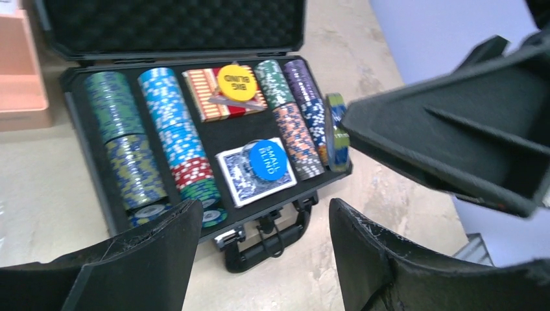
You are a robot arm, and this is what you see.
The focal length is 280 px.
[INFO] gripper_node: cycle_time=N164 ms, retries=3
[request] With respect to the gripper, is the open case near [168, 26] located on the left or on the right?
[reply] Left
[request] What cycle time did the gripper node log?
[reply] N164 ms
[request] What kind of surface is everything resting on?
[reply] Everything is resting on a light-coloured, speckled surface.
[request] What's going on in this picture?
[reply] A robot gripper is holding a small item above a black case filled with poker chips and playing cards.
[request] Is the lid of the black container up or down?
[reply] Up, it's open
